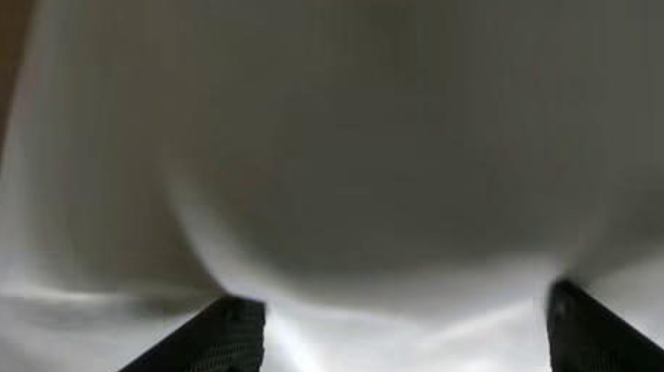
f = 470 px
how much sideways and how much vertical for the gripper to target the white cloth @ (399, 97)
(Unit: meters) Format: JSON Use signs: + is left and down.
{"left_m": -0.001, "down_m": -0.038}
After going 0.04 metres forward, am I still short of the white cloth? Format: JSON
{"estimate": false}
